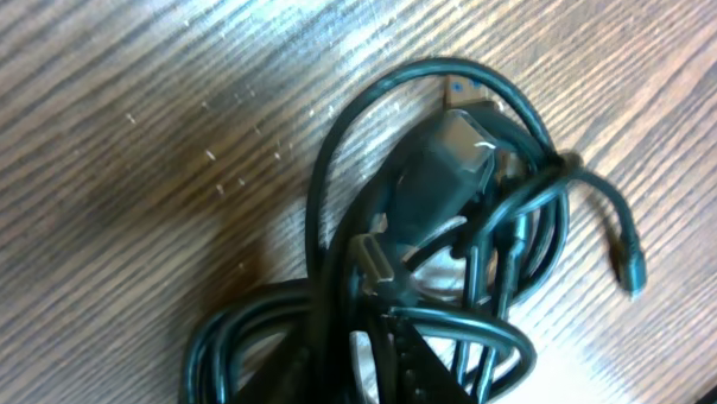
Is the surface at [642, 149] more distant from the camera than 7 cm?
Yes

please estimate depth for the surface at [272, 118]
~11.6 cm

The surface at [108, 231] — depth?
~11.5 cm

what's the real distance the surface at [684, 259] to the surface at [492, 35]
~15.5 cm

